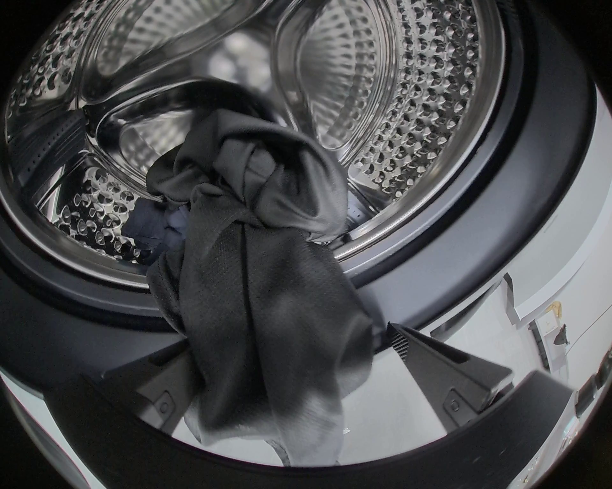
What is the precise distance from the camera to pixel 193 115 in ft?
0.57

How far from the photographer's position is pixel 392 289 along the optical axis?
11.3cm

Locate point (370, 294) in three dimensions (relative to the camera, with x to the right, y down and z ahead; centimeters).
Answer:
(5.0, 3.8, 11.7)

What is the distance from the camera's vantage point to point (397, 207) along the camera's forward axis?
131 millimetres

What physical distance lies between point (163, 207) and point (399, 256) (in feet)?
0.99

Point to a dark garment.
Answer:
(255, 298)

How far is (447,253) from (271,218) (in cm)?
13.2

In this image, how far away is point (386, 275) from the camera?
0.12 m

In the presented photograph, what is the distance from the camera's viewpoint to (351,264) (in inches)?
5.17

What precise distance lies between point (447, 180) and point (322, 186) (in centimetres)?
9.9

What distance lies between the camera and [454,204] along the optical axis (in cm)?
9.5

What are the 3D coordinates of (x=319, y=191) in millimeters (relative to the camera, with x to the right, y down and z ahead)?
(11, -39, 120)

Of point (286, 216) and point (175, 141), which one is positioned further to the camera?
point (175, 141)

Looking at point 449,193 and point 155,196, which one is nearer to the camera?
point 449,193

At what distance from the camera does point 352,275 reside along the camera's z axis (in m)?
0.13

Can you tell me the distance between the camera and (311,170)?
0.12 meters

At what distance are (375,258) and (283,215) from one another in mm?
80

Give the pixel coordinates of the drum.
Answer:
(396, 102)
